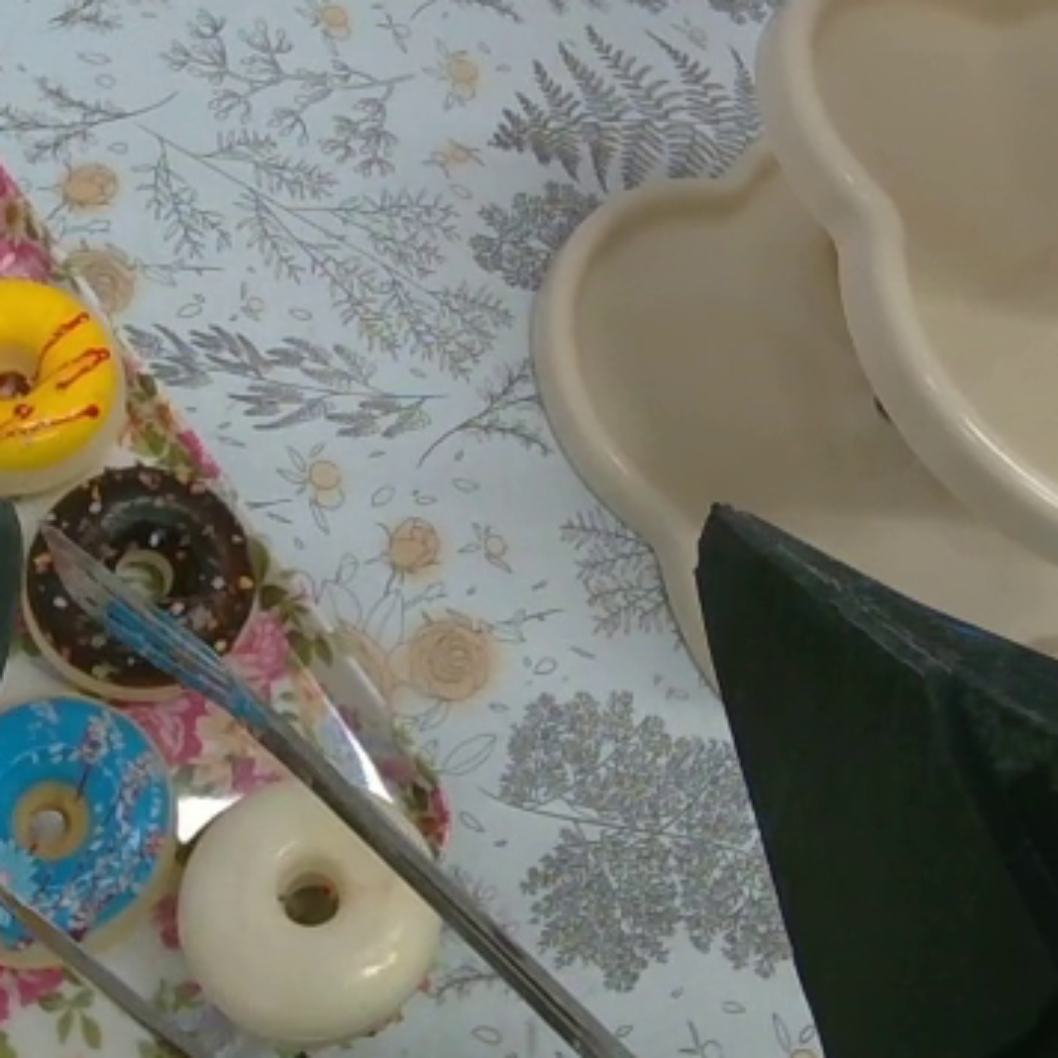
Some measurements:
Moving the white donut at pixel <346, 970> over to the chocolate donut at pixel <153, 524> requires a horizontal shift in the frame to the left.
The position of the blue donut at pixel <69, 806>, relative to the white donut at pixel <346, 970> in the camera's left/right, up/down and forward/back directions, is 7.3 cm left, 3.6 cm up and 1.5 cm forward.
